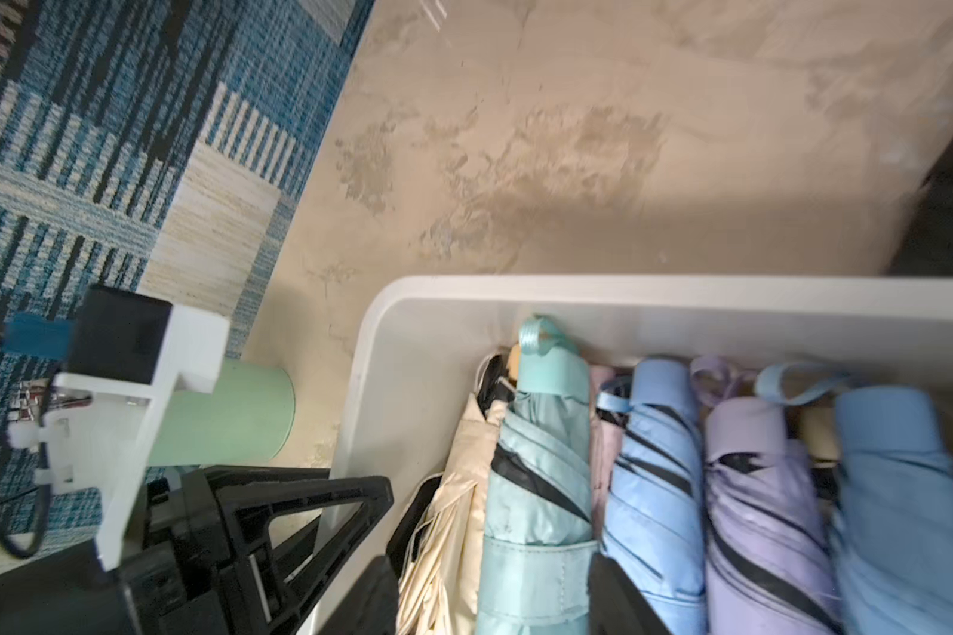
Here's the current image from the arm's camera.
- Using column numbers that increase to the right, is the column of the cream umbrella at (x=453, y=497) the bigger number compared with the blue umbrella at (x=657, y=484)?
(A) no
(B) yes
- (A) no
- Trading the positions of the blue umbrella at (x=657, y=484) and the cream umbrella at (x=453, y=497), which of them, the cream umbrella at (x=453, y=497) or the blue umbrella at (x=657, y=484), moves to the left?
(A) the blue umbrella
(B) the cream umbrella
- (A) the blue umbrella
